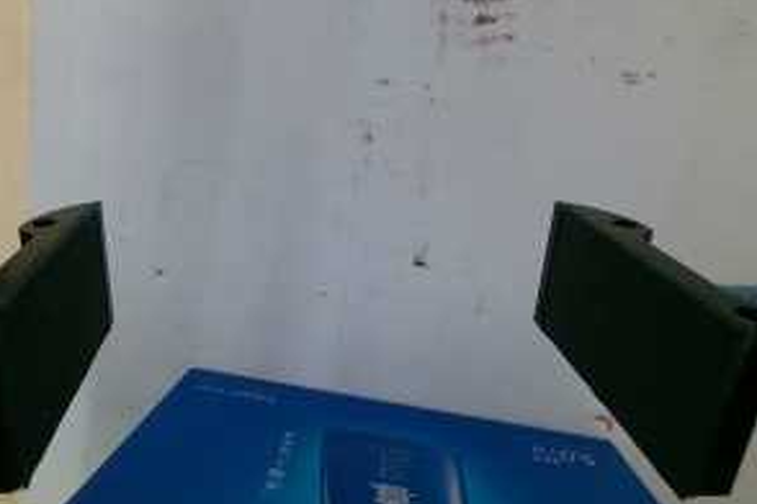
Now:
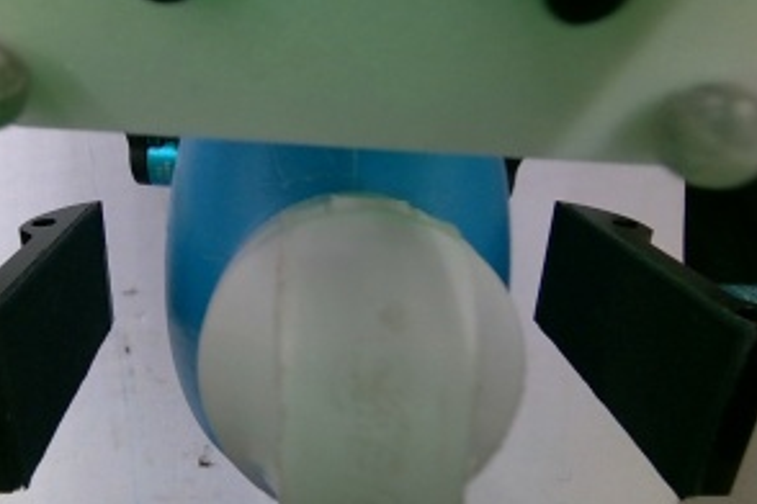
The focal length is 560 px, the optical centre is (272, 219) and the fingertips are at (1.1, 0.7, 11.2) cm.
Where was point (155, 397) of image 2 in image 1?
[385, 189]
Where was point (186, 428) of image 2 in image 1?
[410, 224]
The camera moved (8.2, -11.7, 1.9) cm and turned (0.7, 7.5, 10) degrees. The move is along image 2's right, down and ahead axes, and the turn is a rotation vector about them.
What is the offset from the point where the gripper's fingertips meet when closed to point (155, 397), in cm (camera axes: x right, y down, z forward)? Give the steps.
Match in image 1: (385, 189)
Lens distortion: small
With the camera's turn undone = (385, 189) rotated by (-0.7, -7.5, -10) degrees = (304, 184)
Shift in y = 184 - 397 = -213 px
Pixels from centre = 184 - 219 = -35 px
Depth = (focal length * move down - pixels from centre * move ahead) / shift = (560 * (-11.7) - (-35) * 1.9) / (-213) = (-6552 - (-66.5)) / (-213) = -6485.5 / (-213) = 30.4 cm
Right of the camera = (x - centre x) * depth / focal length = (155 - 272) * 30.4 / 560 = -6.4 cm
Down from the camera = (y - centre y) * depth / focal length = (397 - 219) * 30.4 / 560 = 9.7 cm
Offset = (right, down, depth) - fingertips = (-6.4, 9.7, 30.4) - (1.1, 0.7, 11.2) = (-7.5, 9.0, 19.2) cm
Would closing now pinch that exact spot? no
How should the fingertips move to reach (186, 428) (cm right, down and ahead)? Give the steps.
Match in image 1: (410, 224)
Lens distortion: small
With the camera's turn undone = (410, 224) rotated by (-0.7, -7.5, -10) degrees = (334, 213)
Shift in y = 213 - 428 = -215 px
Pixels from centre = 213 - 219 = -6 px
Depth = (focal length * move down - pixels from centre * move ahead) / shift = (560 * (-11.7) - (-6) * 1.9) / (-215) = (-6552 - (-11.4)) / (-215) = -6540.6 / (-215) = 30.4 cm
Right of the camera = (x - centre x) * depth / focal length = (186 - 272) * 30.4 / 560 = -4.7 cm
Down from the camera = (y - centre y) * depth / focal length = (428 - 219) * 30.4 / 560 = 11.3 cm
Offset = (right, down, depth) - fingertips = (-4.7, 11.3, 30.4) - (1.1, 0.7, 11.2) = (-5.8, 10.6, 19.2) cm
Would closing now pinch that exact spot? no
